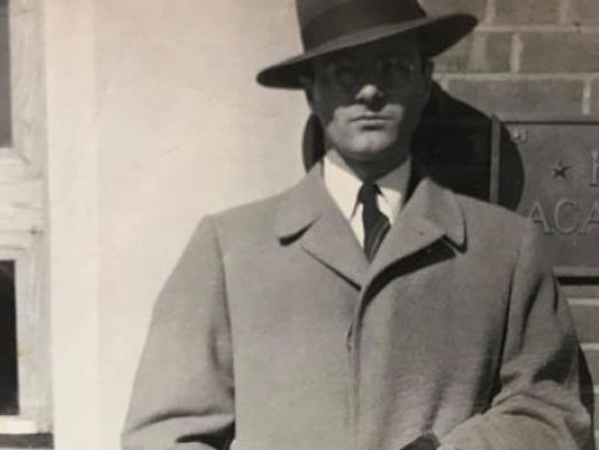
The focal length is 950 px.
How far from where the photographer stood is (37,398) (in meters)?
2.36

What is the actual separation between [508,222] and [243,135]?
24.3 inches

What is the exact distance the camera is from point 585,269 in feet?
7.11

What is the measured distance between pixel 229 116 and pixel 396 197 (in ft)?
1.50

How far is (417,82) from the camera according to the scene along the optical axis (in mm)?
1843

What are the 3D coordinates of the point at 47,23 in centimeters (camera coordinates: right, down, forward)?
(-56, -45, 213)

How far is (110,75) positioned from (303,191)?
0.54 metres

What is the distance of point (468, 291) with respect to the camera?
6.21ft

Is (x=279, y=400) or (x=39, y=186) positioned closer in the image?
(x=279, y=400)

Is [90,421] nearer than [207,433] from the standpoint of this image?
No

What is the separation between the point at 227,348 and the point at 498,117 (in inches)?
31.1

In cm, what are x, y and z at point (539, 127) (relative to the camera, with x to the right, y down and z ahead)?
(54, -22, 211)

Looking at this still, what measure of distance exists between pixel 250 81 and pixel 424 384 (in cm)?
76

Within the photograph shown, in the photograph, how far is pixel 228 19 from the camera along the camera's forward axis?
2.10 m

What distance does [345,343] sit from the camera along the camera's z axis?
6.16 feet

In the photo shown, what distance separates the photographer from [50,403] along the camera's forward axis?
2.34m

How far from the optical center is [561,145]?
83.3 inches

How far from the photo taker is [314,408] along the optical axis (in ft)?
6.21

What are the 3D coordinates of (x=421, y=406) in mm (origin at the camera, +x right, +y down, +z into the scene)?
(243, 361, 1890)

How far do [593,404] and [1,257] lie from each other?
146cm
